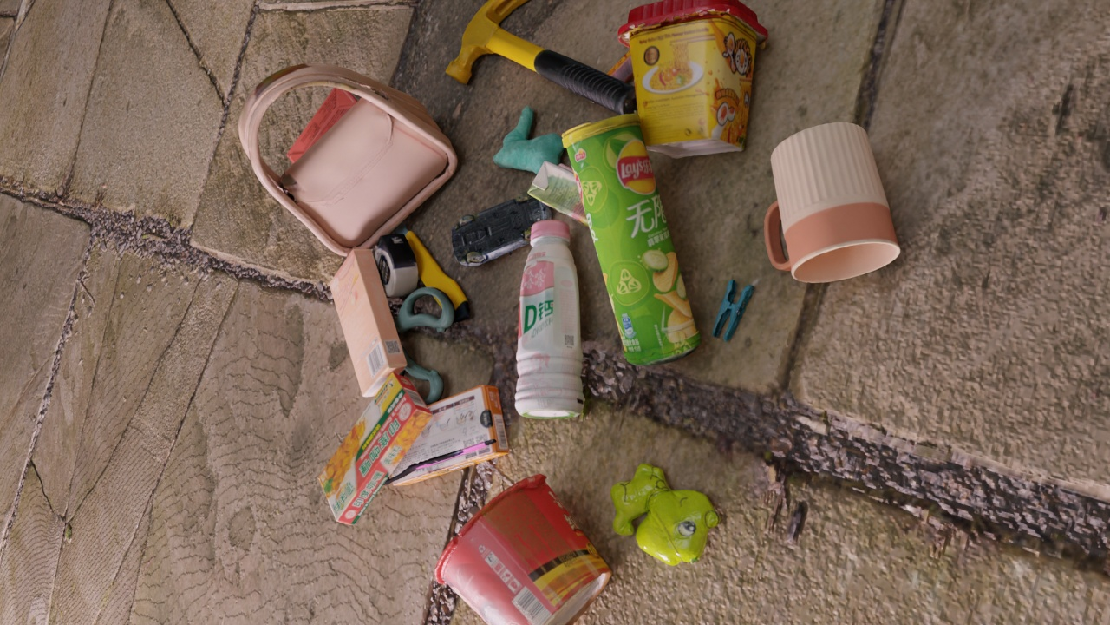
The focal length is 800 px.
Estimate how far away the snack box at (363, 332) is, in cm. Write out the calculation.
Edge pixels: (347, 256), (384, 380)
Actual span: about 15.4 cm
Span in the image = sqrt((384 - 347)^2 + (380 - 256)^2) = 129 px
Depth = focal length * actual span / span in the image = 800 * 15.4 / 129 = 95.5 cm
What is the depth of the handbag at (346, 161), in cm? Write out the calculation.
Edge pixels: (275, 73), (405, 219)
Actual span: about 21.9 cm
Span in the image = sqrt((405 - 275)^2 + (219 - 73)^2) = 195 px
Depth = focal length * actual span / span in the image = 800 * 21.9 / 195 = 89.8 cm
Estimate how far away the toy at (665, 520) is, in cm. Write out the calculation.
Edge pixels: (611, 488), (706, 544)
Actual span: about 9.9 cm
Span in the image = sqrt((706 - 611)^2 + (544 - 488)^2) = 110 px
Depth = focal length * actual span / span in the image = 800 * 9.9 / 110 = 72.0 cm
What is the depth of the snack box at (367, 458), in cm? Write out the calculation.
Edge pixels: (415, 389), (330, 508)
Actual span: about 16.3 cm
Span in the image = sqrt((415 - 330)^2 + (508 - 389)^2) = 146 px
Depth = focal length * actual span / span in the image = 800 * 16.3 / 146 = 89.3 cm
